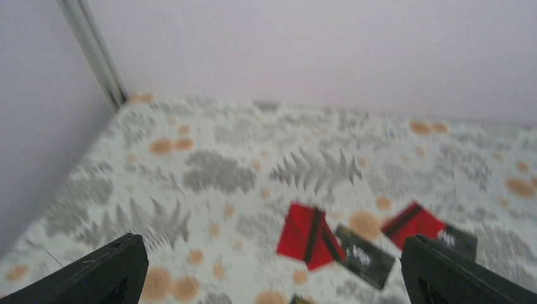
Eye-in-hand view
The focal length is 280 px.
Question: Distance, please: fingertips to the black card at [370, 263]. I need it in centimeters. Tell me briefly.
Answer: About 31.2 cm.

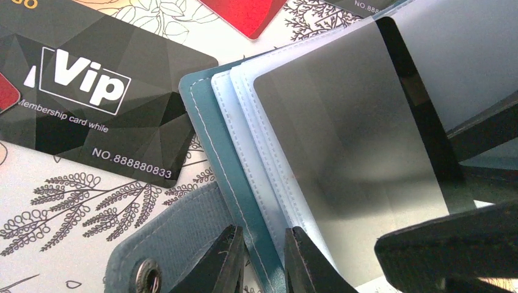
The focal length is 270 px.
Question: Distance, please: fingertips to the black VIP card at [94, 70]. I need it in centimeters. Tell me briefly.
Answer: About 8.6 cm.

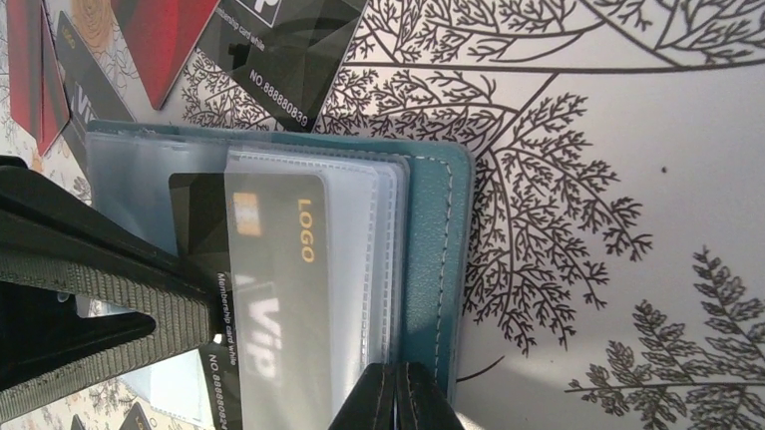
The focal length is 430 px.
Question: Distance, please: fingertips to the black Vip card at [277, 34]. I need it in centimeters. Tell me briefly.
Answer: About 9.5 cm.

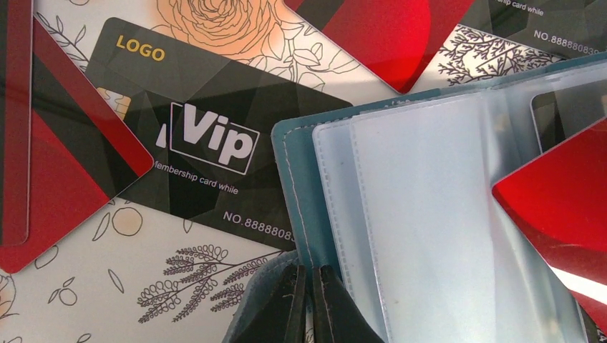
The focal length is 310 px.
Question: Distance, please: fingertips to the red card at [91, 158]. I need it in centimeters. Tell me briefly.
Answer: About 7.8 cm.

